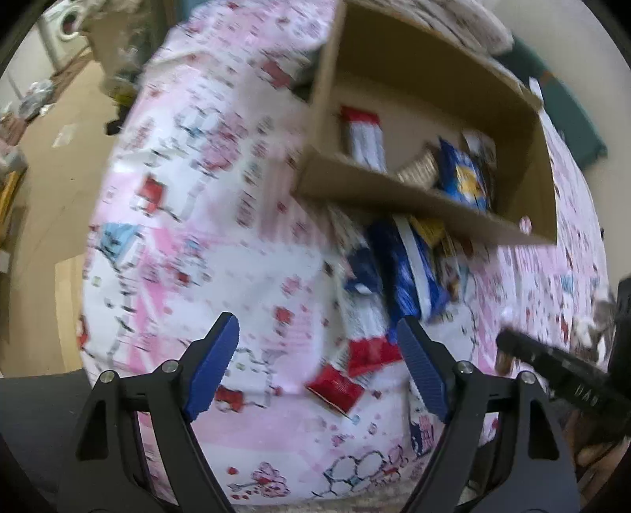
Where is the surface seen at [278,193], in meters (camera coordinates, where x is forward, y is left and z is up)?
(0.206, 0.034, 0.052)

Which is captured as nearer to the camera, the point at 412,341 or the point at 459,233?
the point at 412,341

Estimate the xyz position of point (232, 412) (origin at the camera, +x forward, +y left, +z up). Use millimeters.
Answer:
(143, 62, -118)

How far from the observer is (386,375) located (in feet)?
0.589

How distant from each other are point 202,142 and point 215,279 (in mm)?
137

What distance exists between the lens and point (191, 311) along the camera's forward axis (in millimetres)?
163

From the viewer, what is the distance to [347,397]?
0.155 m

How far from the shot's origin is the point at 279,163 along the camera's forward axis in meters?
0.215

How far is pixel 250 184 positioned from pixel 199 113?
0.118 metres

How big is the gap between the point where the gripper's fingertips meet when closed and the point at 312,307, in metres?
0.056

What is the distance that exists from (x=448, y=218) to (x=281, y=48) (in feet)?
1.141

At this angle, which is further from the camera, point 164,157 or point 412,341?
point 164,157

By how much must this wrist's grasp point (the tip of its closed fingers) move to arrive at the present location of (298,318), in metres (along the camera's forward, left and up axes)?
(0.050, 0.014, -0.015)

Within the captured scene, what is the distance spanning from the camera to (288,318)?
179 mm

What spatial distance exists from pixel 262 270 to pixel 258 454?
0.150m

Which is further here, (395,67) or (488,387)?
(395,67)

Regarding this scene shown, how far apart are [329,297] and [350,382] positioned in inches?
2.73

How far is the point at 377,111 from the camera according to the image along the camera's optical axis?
23.4 cm

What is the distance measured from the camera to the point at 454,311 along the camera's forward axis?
216mm

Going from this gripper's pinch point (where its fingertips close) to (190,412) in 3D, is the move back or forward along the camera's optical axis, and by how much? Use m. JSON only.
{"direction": "back", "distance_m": 0.076}

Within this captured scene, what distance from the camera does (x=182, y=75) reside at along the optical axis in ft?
0.749

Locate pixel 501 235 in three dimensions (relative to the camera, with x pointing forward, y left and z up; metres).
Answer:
(0.188, -0.181, 0.017)

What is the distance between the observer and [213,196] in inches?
7.39

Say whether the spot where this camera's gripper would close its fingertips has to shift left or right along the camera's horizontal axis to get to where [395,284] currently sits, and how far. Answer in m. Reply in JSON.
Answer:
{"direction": "right", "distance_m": 0.056}

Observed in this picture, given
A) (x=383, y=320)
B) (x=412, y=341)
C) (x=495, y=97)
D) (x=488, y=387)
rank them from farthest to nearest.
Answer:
(x=495, y=97) → (x=383, y=320) → (x=412, y=341) → (x=488, y=387)

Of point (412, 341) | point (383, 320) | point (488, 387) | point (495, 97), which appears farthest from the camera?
point (495, 97)

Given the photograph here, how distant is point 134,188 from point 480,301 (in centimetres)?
38.4
